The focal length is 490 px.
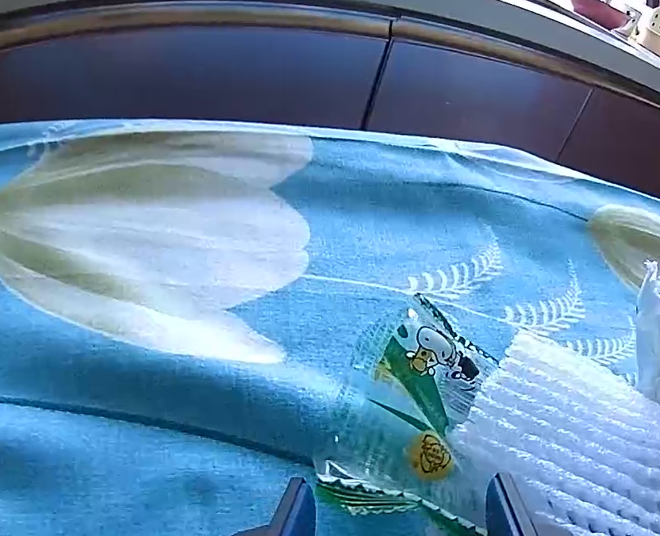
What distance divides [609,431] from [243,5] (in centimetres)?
44.7

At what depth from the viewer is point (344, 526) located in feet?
0.39

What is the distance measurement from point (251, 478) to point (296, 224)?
4.59 inches

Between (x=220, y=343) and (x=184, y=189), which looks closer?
(x=220, y=343)

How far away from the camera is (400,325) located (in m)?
0.13

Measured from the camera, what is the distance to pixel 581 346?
0.20m

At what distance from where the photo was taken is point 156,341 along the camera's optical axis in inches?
5.91

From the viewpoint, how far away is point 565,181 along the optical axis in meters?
0.29

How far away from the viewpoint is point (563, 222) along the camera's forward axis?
25.8cm

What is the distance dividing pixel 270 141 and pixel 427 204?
0.280 ft

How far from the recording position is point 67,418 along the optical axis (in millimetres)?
126

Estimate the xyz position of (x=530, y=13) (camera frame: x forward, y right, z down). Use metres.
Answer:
(0.501, 0.223, -0.322)

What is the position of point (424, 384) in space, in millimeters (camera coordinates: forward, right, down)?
(127, 25, 31)

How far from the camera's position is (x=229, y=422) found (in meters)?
0.14

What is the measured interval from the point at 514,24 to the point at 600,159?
0.34 metres

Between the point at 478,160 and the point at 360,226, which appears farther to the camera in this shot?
the point at 478,160

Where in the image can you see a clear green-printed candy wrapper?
[403, 423]

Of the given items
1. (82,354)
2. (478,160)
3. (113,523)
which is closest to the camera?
(113,523)
